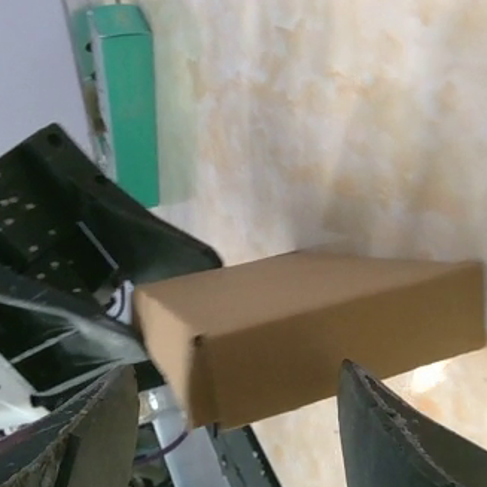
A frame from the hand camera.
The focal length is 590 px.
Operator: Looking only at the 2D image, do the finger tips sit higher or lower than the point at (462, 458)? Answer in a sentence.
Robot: In the 2D image, the finger tips appear higher than the point at (462, 458).
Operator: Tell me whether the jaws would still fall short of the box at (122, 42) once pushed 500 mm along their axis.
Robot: no
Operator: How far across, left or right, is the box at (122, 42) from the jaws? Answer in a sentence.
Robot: The arm's lateral step to align the jaws with the box at (122, 42) is 9.6 cm to the left.
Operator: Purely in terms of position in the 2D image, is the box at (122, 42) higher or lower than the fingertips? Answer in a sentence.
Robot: The box at (122, 42) is higher in the 2D image.
